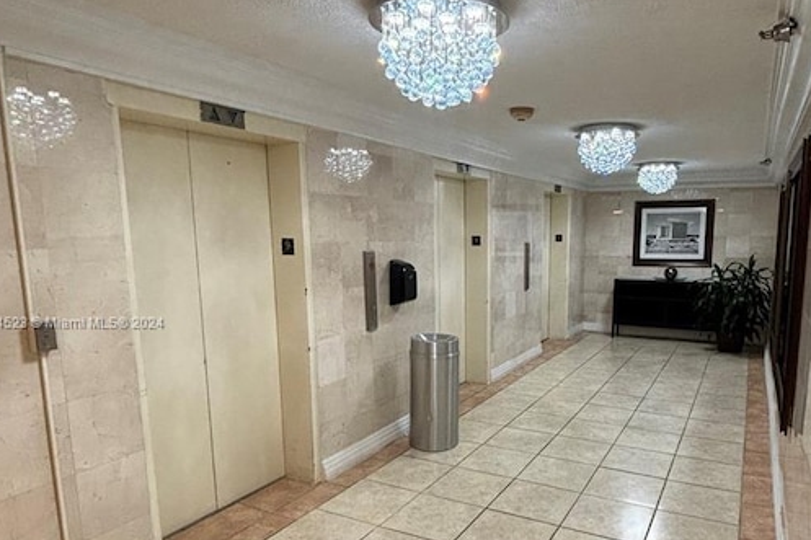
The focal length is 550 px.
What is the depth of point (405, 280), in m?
3.922
